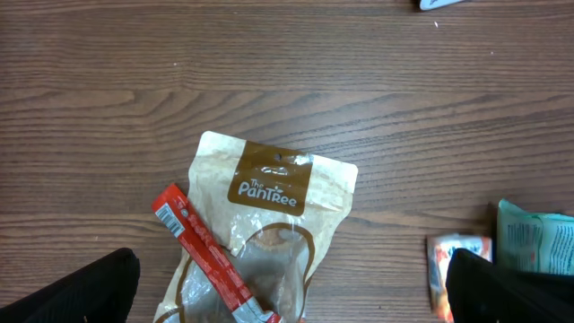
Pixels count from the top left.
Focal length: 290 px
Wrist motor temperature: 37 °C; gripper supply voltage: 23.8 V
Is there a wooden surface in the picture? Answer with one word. Yes
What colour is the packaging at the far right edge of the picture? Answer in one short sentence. The packaging at the far right edge is green.
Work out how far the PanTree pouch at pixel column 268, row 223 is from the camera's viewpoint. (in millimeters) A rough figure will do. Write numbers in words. Two hundred fifty-six millimetres
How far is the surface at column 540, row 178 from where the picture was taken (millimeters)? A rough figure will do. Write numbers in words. Two hundred ninety-two millimetres
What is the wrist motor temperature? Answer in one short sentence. The wrist motor temperature is 37 °C.
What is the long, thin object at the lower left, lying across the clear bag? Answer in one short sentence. It is a narrow red packet with a barcode on it.
